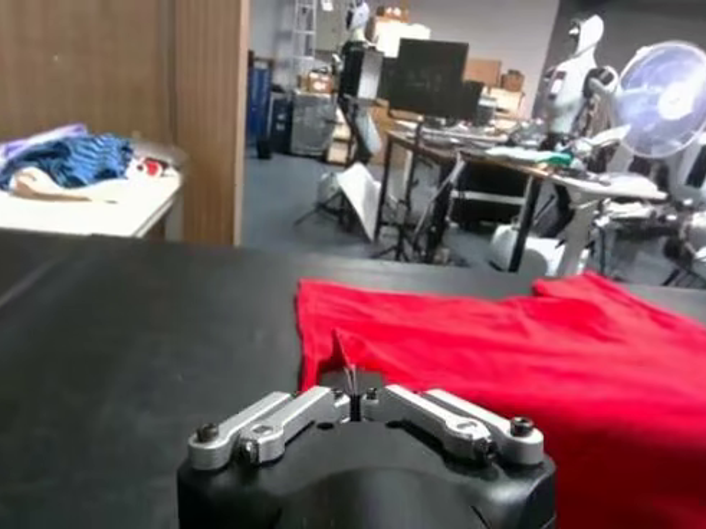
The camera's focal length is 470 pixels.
Which is at less depth: the point at (583,476) or the point at (571,242)? -> The point at (583,476)
For my depth test, please say which of the point at (686,111) and the point at (453,78) is the farther object. -> The point at (453,78)
Looking from the camera, how much further away is the point at (692,68) than the point at (174,459)? Answer in feet. Roughly is fine. -> 4 feet
